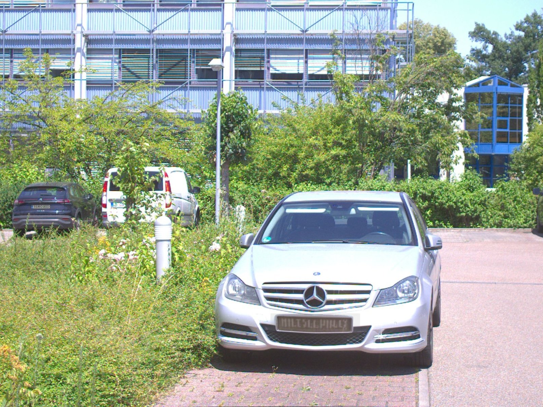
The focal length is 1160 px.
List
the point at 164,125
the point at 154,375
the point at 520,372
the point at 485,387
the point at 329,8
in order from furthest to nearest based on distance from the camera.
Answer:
1. the point at 329,8
2. the point at 164,125
3. the point at 520,372
4. the point at 485,387
5. the point at 154,375

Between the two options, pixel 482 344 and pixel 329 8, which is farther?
pixel 329 8

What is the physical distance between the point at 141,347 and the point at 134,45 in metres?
39.2

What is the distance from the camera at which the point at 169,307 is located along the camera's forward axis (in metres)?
9.71

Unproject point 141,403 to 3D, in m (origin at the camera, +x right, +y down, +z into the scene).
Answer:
(-0.86, 1.32, 7.70)

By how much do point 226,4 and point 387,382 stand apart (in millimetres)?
38421

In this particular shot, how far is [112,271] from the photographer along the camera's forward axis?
1161 centimetres

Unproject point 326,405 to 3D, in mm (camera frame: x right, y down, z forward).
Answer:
(382, 1397, 8078)

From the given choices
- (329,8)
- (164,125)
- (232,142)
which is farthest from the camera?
(329,8)

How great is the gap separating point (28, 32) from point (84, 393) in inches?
1616

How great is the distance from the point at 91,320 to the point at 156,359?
21.4 inches

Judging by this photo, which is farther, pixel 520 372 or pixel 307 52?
pixel 307 52

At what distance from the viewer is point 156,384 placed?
8.21 m

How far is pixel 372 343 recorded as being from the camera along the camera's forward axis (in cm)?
899

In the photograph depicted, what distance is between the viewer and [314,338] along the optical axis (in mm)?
8995

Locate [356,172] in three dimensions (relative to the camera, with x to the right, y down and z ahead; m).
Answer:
(2.59, -0.93, 35.19)

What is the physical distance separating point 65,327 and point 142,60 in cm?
4536

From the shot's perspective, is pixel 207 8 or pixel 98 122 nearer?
pixel 98 122

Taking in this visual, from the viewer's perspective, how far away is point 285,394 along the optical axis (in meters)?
8.45

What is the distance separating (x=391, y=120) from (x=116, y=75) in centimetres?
1483

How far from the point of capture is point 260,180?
36.4 metres

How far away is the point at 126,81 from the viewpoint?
152 ft

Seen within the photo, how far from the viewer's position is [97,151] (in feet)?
123
